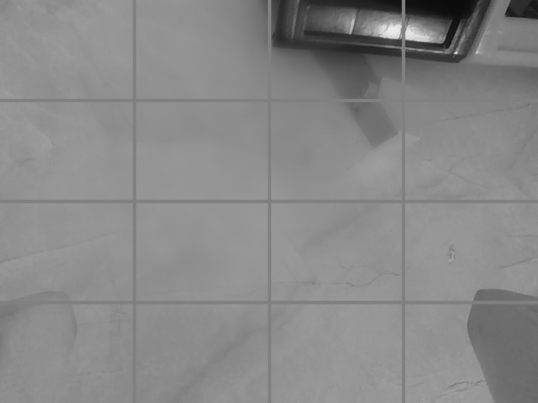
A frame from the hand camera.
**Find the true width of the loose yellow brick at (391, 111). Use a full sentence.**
The width of the loose yellow brick at (391, 111) is 44 mm.

